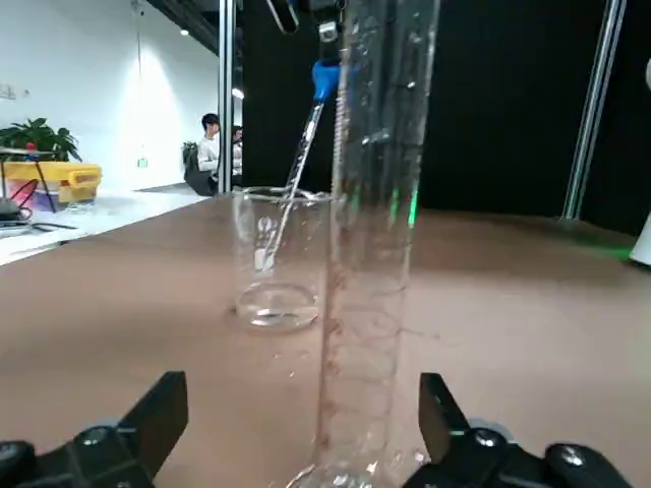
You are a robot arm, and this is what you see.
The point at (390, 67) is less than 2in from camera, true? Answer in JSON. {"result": false}
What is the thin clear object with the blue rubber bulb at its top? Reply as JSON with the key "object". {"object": "dropper"}
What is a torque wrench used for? A torque wrench is used to tighten a bolt or nut to a set amount of torque.
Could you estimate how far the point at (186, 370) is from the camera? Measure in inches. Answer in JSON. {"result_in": 11.2}
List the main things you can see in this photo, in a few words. Clear cylinder, beaker, dropper, gripper fingers, plant, yellow box, person
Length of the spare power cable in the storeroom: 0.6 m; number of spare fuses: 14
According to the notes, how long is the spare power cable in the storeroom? The spare power cable is 0.6 m long.
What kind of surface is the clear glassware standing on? It is standing on a brown tabletop.
